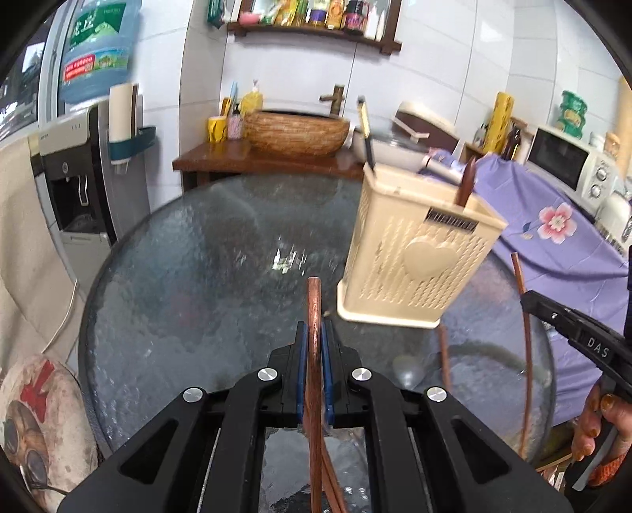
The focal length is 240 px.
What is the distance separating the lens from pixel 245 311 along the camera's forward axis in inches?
10.08

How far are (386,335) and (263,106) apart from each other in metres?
1.103

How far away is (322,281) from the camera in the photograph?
31.3 centimetres

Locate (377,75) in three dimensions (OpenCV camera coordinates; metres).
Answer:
(0.287, -0.879, 0.835)

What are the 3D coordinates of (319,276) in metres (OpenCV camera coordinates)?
(0.005, 0.015, 0.319)

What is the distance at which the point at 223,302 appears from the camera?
10.23 inches

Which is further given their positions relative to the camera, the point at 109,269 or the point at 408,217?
the point at 109,269

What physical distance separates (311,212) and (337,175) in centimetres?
30.6

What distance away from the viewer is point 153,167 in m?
0.697

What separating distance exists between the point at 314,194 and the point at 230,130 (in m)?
0.646

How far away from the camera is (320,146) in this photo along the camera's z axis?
0.713m

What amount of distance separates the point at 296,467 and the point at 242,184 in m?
0.539

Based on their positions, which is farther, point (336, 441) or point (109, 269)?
point (109, 269)

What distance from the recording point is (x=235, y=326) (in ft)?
0.784

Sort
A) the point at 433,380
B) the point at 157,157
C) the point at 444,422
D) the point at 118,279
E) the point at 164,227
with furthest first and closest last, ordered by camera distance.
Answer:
the point at 157,157 > the point at 164,227 > the point at 118,279 > the point at 433,380 > the point at 444,422

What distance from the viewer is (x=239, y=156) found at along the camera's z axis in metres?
0.706

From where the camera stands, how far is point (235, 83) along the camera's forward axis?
82.9cm
